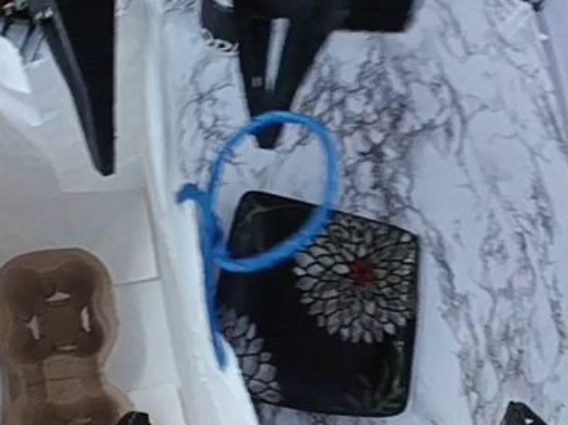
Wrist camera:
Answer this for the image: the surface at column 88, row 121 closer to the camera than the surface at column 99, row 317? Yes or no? Yes
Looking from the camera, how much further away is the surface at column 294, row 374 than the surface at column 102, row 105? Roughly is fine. The depth gap between the surface at column 102, row 105 and the farther surface at column 294, row 374 is 11 in.
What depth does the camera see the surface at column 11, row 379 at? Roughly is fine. The surface at column 11, row 379 lies at roughly 14 in from the camera.
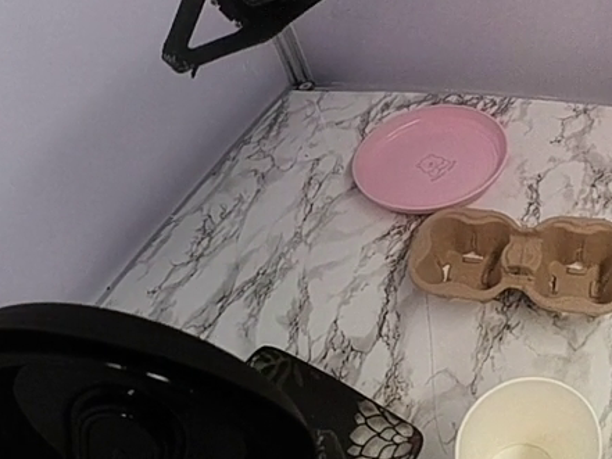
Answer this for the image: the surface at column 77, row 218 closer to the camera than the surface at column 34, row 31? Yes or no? No
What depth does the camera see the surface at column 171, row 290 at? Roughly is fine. The surface at column 171, row 290 lies at roughly 23 in from the camera.
